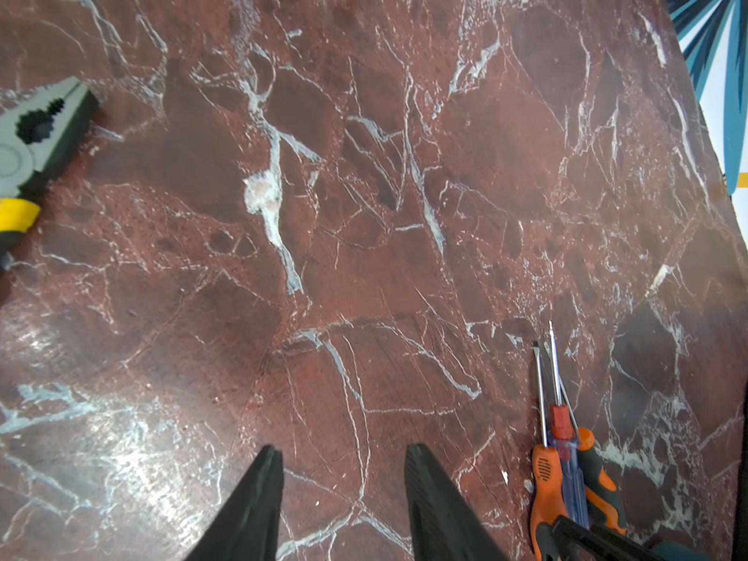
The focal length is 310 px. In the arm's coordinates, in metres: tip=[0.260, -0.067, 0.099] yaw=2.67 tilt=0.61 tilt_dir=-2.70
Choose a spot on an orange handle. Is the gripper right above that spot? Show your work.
Orange handle: pixel (548, 507)
Going straight down, the gripper lands at: (281, 376)
Gap right in the picture ≈ 0.185 m
Gap up in the picture ≈ -0.103 m
Picture right, in the arm's axes = (cos(yaw), sin(yaw)) = (cos(2.67), sin(2.67)) = (-0.891, 0.454)
Picture up, in the arm's axes = (-sin(yaw), cos(yaw)) = (-0.454, -0.891)
Move = gap right * picture right + gap up * picture up = 0.185 * (-0.891, 0.454) + (-0.103) * (-0.454, -0.891) = (-0.118, 0.176) m
New position = tip + move = (0.260, -0.067) + (-0.118, 0.176) = (0.142, 0.109) m
Distance to move = sqrt((-0.118)^2 + 0.176^2) = 0.212 m
Lined up (within 0.02 m)? 0.212 >= 0.02, so no
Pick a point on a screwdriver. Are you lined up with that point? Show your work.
Screwdriver: pixel (564, 433)
Going straight down, the gripper lands at: (281, 376)
Gap right in the picture ≈ 0.204 m
Gap up in the picture ≈ -0.057 m
Picture right, in the arm's axes = (cos(yaw), sin(yaw)) = (cos(2.67), sin(2.67)) = (-0.891, 0.454)
Picture up, in the arm's axes = (-sin(yaw), cos(yaw)) = (-0.454, -0.891)
Move = gap right * picture right + gap up * picture up = 0.204 * (-0.891, 0.454) + (-0.057) * (-0.454, -0.891) = (-0.156, 0.143) m
New position = tip + move = (0.260, -0.067) + (-0.156, 0.143) = (0.104, 0.076) m
Distance to move = sqrt((-0.156)^2 + 0.143^2) = 0.212 m
Lined up (within 0.02 m)? 0.212 >= 0.02, so no
